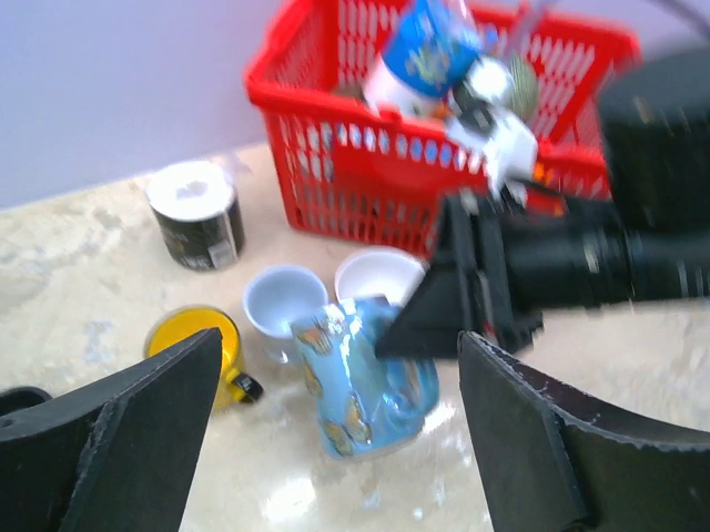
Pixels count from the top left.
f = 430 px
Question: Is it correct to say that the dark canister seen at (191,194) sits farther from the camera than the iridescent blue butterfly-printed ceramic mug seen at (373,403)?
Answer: yes

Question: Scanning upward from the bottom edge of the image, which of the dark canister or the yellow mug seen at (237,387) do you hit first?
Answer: the yellow mug

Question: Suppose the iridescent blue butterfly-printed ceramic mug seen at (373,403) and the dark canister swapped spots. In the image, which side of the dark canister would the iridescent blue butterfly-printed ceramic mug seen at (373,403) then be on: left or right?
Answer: left

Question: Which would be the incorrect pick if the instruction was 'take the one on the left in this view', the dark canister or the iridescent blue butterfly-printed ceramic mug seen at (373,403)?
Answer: the iridescent blue butterfly-printed ceramic mug

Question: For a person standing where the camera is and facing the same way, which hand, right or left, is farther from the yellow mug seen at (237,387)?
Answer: right

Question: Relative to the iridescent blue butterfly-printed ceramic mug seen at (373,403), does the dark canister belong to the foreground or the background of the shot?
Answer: the background

